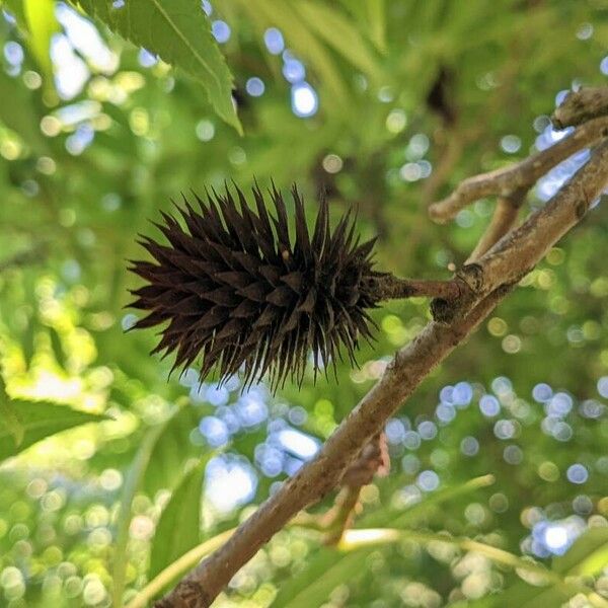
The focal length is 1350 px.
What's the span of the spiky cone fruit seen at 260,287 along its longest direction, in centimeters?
3.9

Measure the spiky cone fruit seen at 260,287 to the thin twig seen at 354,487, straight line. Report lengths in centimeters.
4.5

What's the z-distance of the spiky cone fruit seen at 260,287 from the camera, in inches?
7.2

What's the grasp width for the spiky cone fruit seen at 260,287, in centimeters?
2.6

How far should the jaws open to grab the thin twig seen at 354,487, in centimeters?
0.3

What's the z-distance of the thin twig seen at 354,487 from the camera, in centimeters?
21.2

